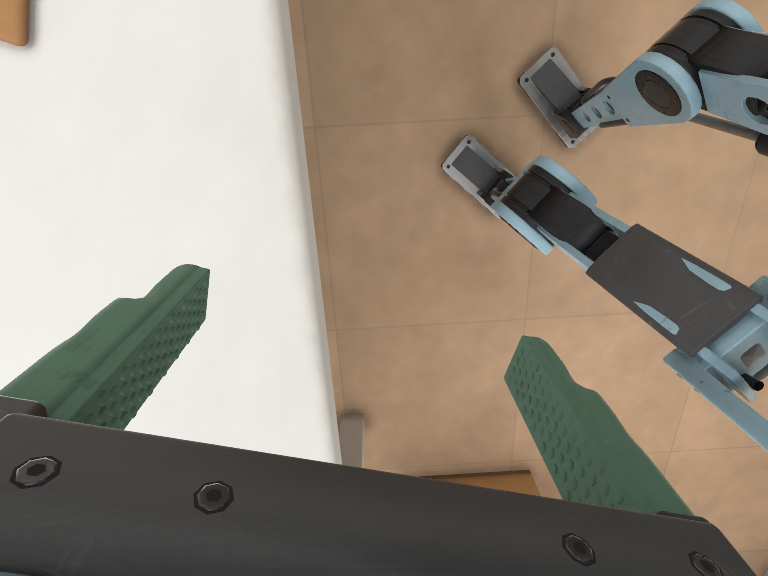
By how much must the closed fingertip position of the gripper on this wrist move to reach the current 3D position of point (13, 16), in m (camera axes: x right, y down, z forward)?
(-0.162, -0.137, 0.040)

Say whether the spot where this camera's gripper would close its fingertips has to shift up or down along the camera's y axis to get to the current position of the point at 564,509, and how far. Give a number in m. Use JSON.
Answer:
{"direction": "down", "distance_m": 0.021}

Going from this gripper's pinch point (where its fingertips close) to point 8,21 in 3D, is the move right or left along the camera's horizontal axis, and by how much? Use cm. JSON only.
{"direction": "left", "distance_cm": 16.5}

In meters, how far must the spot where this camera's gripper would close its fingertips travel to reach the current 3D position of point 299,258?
0.12

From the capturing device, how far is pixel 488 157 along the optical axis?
930 mm

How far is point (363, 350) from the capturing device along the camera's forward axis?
1.15 meters

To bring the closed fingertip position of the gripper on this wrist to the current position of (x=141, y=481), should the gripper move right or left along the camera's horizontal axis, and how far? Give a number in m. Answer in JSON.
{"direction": "left", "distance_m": 0.024}

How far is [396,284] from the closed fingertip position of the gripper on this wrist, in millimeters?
920

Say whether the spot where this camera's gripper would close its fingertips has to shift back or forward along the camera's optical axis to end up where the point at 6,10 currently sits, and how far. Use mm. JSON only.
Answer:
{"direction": "forward", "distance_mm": 39}

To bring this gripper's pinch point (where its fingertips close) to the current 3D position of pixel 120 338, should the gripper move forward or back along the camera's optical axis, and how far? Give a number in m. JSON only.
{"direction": "back", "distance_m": 0.056}

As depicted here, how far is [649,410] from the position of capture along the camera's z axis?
125.9cm

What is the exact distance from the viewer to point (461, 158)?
36.48 inches

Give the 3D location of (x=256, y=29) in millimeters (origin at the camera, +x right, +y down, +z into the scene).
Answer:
(-61, -124, 204)

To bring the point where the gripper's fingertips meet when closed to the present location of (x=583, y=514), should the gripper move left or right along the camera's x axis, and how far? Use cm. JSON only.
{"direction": "right", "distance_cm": 3.7}

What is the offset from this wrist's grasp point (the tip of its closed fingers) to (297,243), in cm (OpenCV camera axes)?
(-4.5, -4.0, 9.7)

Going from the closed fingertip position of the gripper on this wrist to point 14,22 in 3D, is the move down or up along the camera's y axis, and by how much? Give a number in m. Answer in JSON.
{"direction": "up", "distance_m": 0.135}

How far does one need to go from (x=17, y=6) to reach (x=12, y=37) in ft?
0.04

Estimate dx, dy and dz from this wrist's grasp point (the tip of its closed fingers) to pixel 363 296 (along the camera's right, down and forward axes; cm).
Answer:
(-4.6, 0.8, 92.9)
